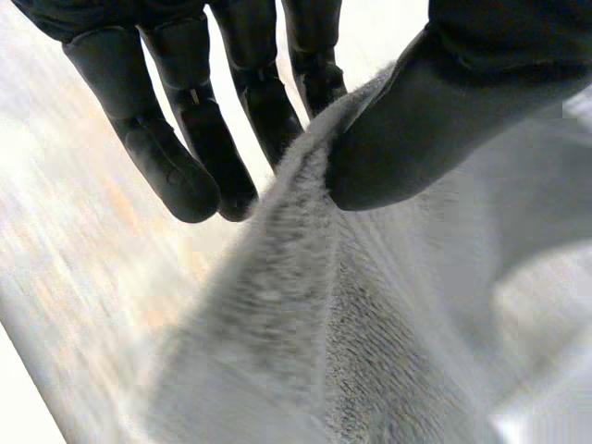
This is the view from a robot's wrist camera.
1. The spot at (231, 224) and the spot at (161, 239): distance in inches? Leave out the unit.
4
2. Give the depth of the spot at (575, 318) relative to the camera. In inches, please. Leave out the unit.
22
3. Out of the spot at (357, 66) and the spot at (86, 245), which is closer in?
spot at (86, 245)
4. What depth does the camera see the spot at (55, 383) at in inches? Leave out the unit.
20
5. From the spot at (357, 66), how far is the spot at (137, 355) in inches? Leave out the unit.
23
